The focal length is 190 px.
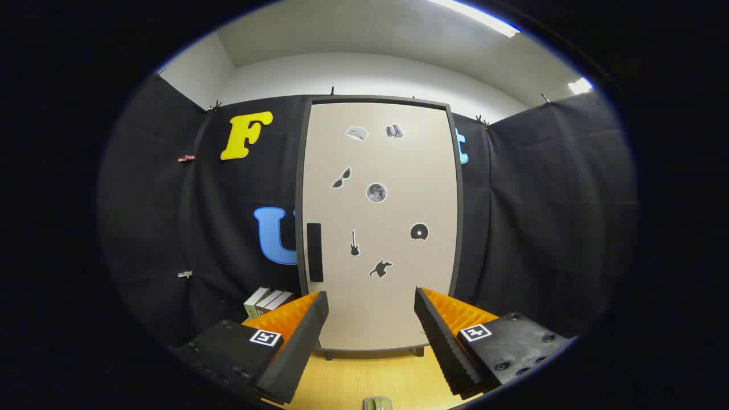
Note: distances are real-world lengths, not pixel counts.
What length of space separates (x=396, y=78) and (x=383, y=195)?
1.20 m

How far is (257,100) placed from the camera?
0.79m

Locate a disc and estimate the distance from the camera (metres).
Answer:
(419, 231), 0.404 metres

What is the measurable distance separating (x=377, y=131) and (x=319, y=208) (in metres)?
0.24

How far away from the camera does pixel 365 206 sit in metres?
0.40

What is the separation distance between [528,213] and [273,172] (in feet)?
4.44

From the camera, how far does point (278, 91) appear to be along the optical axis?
2.844 ft

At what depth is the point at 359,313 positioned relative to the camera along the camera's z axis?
1.322 ft

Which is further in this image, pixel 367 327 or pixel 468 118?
pixel 468 118

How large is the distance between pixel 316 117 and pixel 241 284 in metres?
1.04

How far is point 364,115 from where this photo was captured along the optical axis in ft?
1.30

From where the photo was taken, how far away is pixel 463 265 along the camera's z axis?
1101 millimetres

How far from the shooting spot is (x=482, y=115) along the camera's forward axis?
3.398 ft

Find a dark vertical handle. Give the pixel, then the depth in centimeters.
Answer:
(315, 251), 39.3 centimeters

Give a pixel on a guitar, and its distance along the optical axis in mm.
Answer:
(353, 245), 399 mm

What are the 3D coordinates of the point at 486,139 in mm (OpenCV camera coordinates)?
(774, -554, 975)

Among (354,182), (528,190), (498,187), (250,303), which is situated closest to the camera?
(354,182)

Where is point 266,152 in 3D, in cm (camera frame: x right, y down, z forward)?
(-53.9, -36.0, 82.2)

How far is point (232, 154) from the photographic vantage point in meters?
0.79

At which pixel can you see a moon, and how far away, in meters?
[376, 193], 0.400 meters

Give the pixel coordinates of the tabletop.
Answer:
(364, 378)

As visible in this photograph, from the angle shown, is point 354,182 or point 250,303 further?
point 250,303
